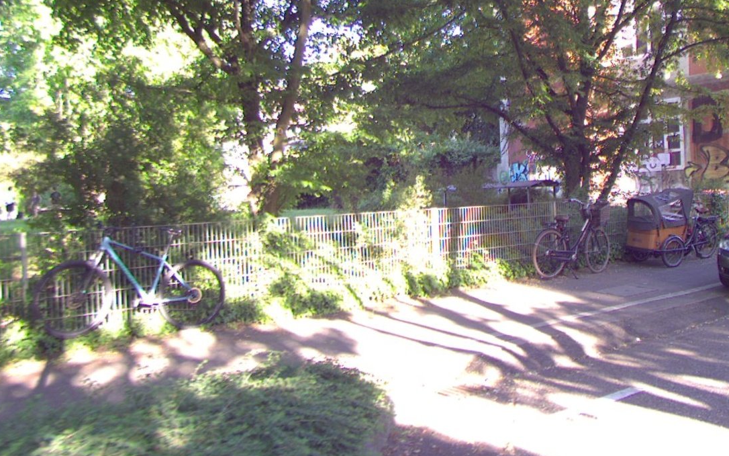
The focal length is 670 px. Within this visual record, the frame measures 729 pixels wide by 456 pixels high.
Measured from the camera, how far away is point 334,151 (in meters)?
10.7

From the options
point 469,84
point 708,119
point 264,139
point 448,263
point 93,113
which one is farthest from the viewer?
point 708,119

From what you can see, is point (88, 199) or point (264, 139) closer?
point (88, 199)

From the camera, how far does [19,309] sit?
21.5ft

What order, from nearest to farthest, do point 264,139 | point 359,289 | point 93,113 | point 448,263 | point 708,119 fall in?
point 93,113 → point 359,289 → point 448,263 → point 264,139 → point 708,119

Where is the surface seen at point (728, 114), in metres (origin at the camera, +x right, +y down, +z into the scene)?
(9.04, -2.70, 15.84)

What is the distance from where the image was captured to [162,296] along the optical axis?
7147 millimetres

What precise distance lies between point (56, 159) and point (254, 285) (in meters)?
3.01

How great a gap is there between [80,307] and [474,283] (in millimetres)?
5031

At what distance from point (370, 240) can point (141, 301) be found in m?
3.73

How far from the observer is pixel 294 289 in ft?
26.2

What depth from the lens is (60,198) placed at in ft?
28.3

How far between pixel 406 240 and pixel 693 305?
12.8 ft

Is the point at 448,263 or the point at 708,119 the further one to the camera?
the point at 708,119

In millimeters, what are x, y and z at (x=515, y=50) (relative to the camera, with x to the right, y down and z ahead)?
(3129, -3521, 13420)

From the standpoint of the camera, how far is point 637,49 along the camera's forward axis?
1677 cm

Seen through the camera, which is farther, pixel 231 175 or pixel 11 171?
pixel 231 175

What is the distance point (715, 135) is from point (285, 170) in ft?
46.3

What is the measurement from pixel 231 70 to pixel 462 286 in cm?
442

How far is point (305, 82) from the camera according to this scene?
10760 millimetres

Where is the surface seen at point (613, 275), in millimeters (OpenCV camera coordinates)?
(3825, 698, 10025)

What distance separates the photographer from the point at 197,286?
745cm

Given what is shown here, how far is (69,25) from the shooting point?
13293mm
